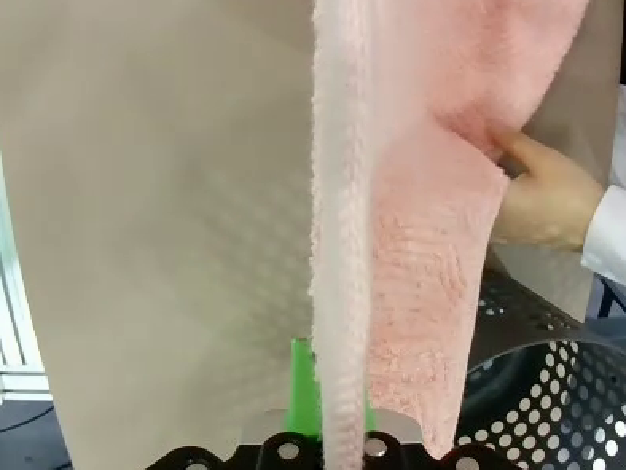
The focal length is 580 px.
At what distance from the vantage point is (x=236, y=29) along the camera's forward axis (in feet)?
1.501

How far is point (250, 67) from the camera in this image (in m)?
0.471

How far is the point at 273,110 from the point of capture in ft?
1.595

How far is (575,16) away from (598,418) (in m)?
0.369

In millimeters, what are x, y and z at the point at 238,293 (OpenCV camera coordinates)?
(-71, 56, 543)

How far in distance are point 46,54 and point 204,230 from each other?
0.212 meters

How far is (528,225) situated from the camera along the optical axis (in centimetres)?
43.9

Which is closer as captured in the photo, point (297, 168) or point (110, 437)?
point (297, 168)

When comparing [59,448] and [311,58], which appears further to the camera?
[59,448]

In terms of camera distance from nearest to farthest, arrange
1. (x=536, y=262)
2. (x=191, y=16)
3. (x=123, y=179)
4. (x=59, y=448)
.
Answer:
(x=191, y=16) → (x=123, y=179) → (x=536, y=262) → (x=59, y=448)

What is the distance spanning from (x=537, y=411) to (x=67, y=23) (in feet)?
1.946

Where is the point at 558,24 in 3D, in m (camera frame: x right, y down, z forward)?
(0.219, -0.187, 0.460)

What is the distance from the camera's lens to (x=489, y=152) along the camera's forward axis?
48.6 centimetres

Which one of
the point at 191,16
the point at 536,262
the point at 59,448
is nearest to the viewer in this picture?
the point at 191,16

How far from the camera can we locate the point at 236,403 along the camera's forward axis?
1.931 ft

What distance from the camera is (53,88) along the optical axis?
1.495ft

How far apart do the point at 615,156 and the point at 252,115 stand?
0.371m

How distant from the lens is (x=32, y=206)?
19.28 inches

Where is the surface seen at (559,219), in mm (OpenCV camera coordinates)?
(195, -12, 429)

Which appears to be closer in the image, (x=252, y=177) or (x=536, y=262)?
(x=252, y=177)

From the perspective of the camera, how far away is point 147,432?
23.27 inches

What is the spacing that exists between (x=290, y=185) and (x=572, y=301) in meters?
0.339

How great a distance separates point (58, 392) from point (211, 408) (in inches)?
6.60
